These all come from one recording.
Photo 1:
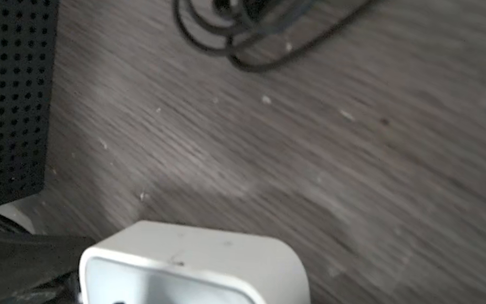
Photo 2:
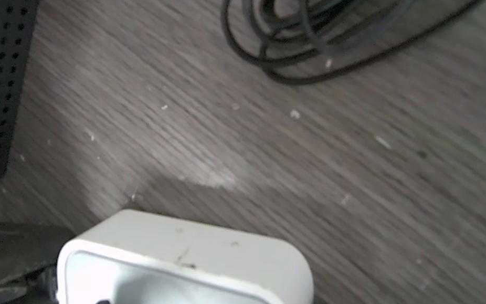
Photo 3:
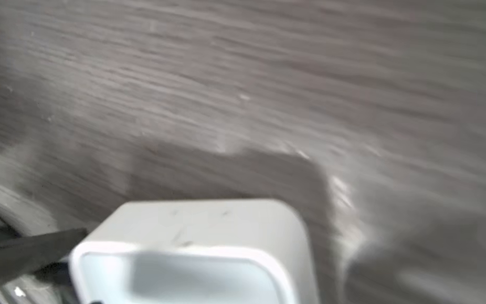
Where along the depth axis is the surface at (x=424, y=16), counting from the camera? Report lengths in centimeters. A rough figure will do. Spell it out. seven centimetres
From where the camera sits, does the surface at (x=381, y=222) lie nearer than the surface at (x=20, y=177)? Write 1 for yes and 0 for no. 1
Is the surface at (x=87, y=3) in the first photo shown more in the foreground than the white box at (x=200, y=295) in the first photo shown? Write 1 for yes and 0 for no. 0
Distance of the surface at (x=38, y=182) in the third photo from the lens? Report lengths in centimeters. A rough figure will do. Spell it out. sixteen centimetres
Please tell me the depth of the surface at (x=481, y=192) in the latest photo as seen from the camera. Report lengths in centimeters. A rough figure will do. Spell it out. eight centimetres
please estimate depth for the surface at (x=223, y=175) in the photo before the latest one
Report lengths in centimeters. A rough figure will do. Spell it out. ten centimetres
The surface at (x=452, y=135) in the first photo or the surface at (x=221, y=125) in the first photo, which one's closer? the surface at (x=452, y=135) in the first photo
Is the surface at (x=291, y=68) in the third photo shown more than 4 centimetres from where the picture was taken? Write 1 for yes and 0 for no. 1
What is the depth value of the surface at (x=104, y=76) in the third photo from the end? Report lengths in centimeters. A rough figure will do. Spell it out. thirteen centimetres
